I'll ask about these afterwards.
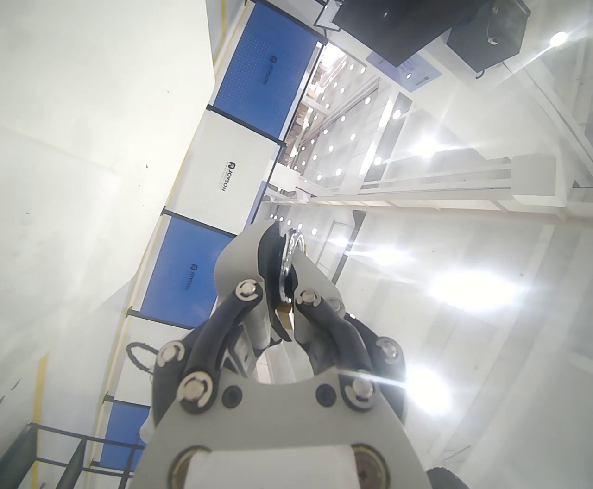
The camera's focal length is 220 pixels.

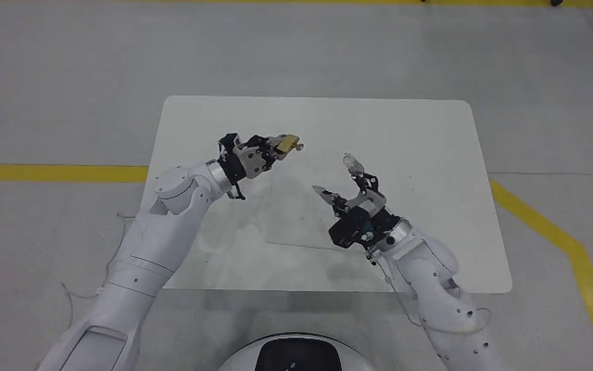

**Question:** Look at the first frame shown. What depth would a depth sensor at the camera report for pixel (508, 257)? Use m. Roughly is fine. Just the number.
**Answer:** 3.2

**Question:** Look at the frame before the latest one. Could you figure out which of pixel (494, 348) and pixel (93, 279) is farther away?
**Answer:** pixel (494, 348)

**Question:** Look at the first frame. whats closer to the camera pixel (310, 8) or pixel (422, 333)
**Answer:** pixel (310, 8)

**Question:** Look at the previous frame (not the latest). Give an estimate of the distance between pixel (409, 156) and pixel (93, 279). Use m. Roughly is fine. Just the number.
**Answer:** 5.7

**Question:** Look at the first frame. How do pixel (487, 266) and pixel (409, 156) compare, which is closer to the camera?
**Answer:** pixel (487, 266)

